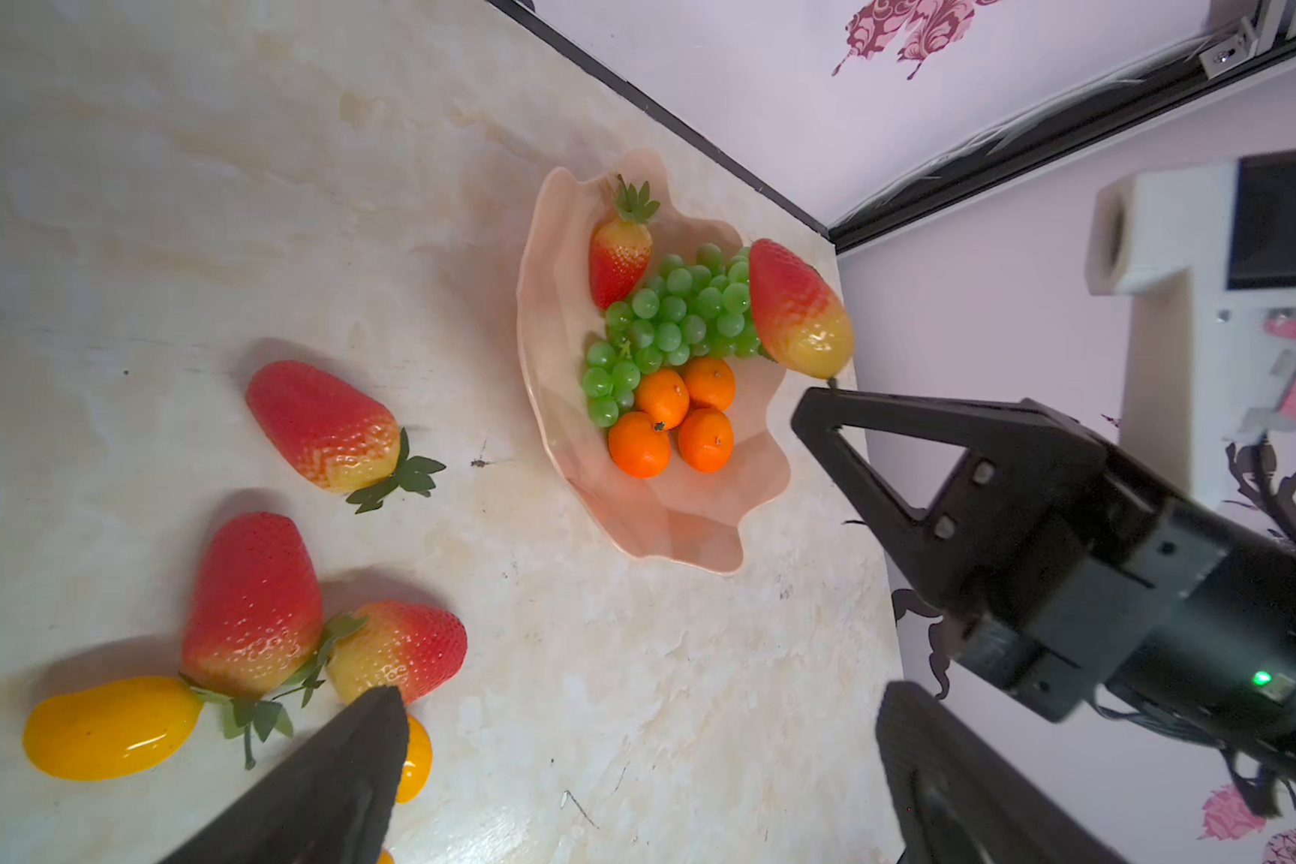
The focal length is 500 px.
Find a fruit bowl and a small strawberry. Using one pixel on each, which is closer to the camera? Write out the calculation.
Fruit bowl: pixel (678, 514), depth ≈ 33.7 cm
Small strawberry: pixel (407, 648), depth ≈ 20.6 cm
Comparison: 20.6 < 33.7
Closer to the camera: small strawberry
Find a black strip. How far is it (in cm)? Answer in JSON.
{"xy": [612, 82], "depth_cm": 44.6}
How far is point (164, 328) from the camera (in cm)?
19.0
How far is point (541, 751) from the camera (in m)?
0.272
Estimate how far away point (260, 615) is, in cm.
17.5
